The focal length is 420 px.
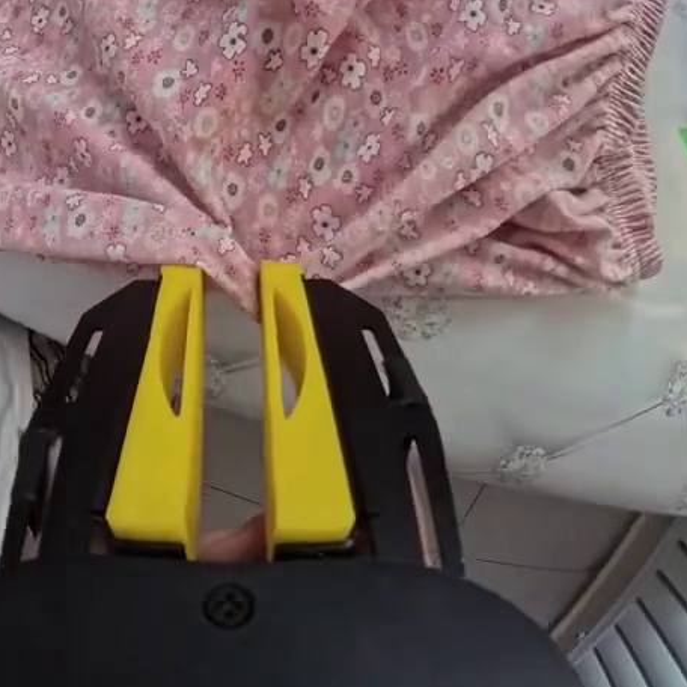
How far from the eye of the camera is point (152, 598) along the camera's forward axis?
4.7 cm

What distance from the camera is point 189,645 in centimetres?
4.4

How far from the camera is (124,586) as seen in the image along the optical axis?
4.7 cm

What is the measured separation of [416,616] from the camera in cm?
5.3

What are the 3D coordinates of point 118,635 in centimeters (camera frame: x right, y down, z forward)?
(-2.5, 3.9, 4.2)

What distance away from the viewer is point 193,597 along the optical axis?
49 mm

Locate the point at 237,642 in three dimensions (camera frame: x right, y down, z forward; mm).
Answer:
(-11, 39, 46)

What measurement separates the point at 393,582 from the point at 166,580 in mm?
31

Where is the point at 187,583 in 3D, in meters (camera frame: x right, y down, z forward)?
(-0.019, 0.033, 0.050)

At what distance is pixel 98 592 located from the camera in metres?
0.04

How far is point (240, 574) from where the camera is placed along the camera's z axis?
0.05 metres

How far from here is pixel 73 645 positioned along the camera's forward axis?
0.04 m

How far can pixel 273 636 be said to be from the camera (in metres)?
0.05
